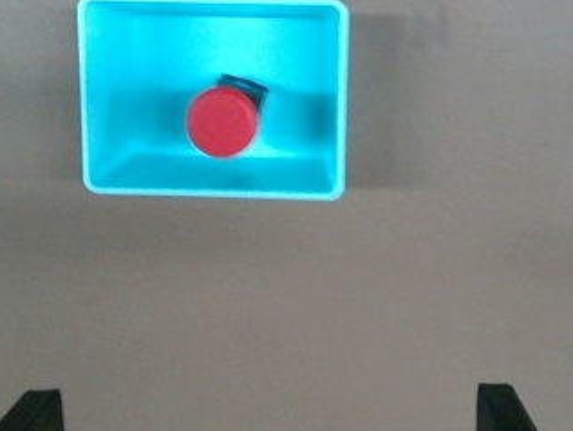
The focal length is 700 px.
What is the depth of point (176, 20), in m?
0.441
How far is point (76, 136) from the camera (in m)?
0.456
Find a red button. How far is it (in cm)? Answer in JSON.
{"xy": [223, 113], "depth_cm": 37.0}
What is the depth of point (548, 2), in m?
0.436
